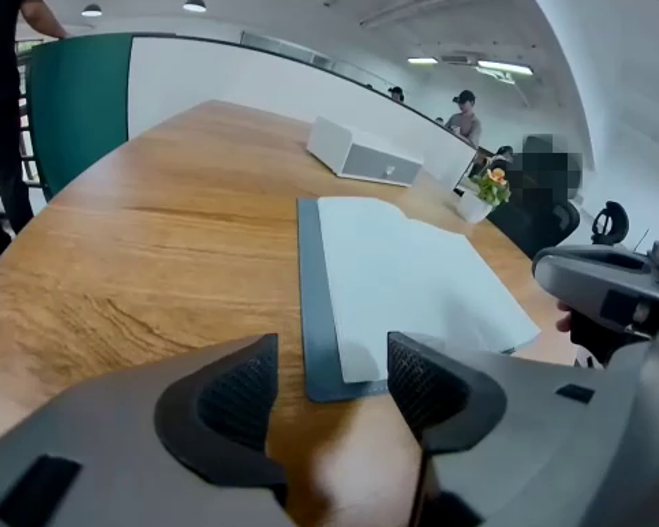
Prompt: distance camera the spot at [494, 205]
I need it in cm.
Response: The spot at [494, 205] sits 41.9 cm from the camera.

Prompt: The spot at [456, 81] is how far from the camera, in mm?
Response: The spot at [456, 81] has a depth from the camera of 3174 mm.

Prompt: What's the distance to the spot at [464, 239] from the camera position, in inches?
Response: Relative to the camera, the spot at [464, 239] sits at a depth of 13.3 in.

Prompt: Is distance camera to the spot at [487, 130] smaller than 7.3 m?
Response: yes

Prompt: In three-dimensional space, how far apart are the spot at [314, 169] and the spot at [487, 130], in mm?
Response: The direct distance between the spot at [314, 169] and the spot at [487, 130] works out to 5201 mm.

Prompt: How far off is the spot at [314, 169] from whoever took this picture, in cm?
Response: Measured from the camera, the spot at [314, 169] is 34.6 cm away.

